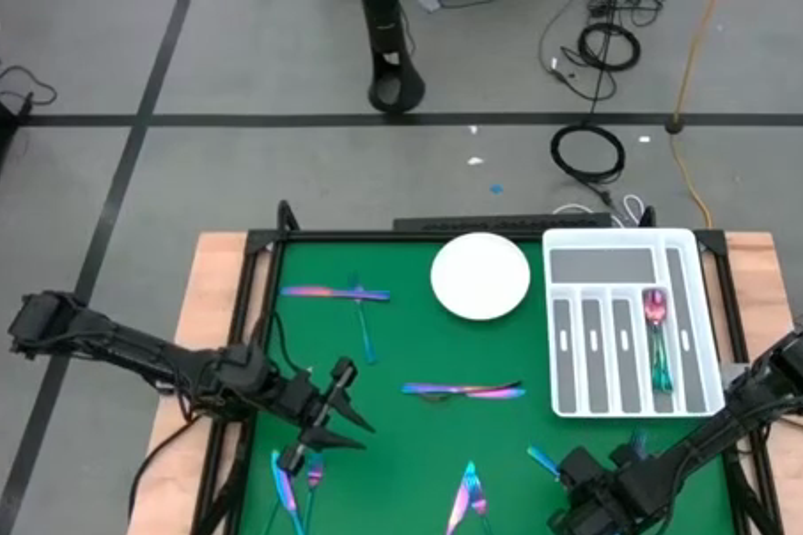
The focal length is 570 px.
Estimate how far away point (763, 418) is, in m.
0.637
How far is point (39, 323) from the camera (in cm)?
76.9
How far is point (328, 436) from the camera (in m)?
0.794
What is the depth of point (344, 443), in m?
0.794
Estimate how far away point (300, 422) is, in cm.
79.4
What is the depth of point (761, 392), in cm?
64.1
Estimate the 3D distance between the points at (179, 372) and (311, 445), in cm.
21.8
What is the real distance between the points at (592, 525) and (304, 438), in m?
0.409
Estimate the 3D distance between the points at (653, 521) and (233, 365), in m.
0.581
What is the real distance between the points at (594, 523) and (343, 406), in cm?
38.1
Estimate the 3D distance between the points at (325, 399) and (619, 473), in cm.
42.2
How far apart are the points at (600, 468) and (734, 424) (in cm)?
25.5
